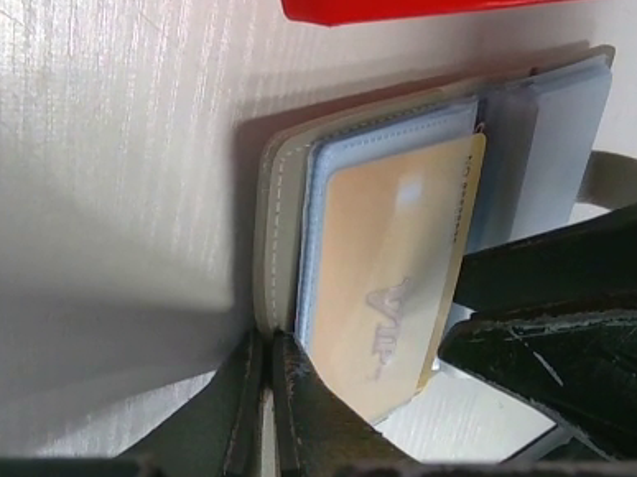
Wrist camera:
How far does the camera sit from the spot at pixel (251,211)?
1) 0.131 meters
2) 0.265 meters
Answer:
1
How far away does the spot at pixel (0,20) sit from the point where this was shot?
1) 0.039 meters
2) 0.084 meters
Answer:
2
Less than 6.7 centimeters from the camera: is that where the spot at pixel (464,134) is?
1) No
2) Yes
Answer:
1
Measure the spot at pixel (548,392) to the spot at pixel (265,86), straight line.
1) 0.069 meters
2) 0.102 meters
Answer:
2
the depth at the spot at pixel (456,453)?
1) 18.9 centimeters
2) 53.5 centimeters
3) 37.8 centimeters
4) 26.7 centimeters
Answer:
4
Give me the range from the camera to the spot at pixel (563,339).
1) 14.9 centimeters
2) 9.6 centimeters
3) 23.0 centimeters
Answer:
1
